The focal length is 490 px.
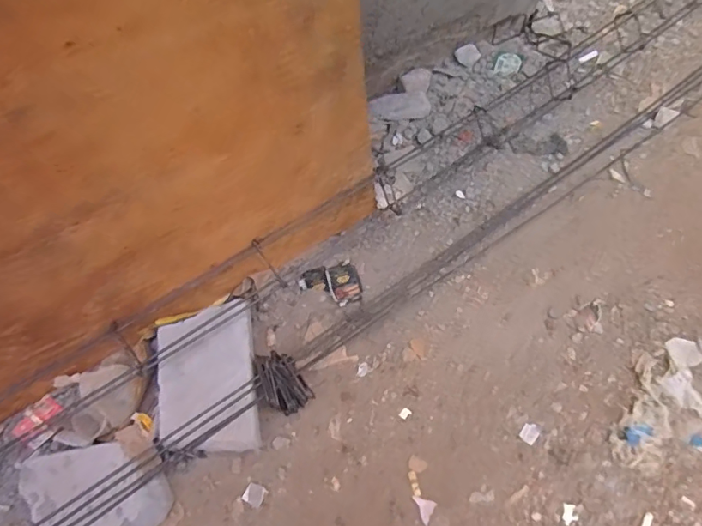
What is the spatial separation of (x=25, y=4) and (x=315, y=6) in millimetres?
378

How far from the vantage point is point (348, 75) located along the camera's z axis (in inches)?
34.95

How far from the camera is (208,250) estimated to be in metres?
1.008

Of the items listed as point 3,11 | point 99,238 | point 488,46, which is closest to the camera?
point 3,11

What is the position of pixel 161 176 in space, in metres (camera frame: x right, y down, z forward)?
(-0.311, -0.143, 0.813)

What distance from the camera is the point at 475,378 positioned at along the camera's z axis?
44.40 inches

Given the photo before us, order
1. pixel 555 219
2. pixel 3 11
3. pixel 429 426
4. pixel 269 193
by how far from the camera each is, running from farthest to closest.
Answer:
1. pixel 555 219
2. pixel 429 426
3. pixel 269 193
4. pixel 3 11

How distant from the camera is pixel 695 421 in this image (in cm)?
107.2

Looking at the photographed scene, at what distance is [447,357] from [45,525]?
874 mm

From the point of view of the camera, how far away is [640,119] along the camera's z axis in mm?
1324

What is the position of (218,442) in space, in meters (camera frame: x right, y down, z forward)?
(-0.273, 0.371, 1.017)

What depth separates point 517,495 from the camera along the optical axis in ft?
3.400

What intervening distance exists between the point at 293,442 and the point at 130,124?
714 mm

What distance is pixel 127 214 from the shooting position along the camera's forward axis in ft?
2.738

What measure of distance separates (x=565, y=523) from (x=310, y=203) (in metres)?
0.879

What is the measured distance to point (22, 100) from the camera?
1.999ft

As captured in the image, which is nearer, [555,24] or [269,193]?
[269,193]

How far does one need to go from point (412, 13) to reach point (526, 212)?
553 millimetres

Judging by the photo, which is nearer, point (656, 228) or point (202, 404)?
point (202, 404)

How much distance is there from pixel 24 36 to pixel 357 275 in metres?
0.792

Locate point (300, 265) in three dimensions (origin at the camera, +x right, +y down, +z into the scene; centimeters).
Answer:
(-12.1, 0.6, 118.5)

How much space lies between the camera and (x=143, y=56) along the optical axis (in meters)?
0.658

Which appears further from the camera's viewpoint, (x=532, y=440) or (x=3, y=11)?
(x=532, y=440)
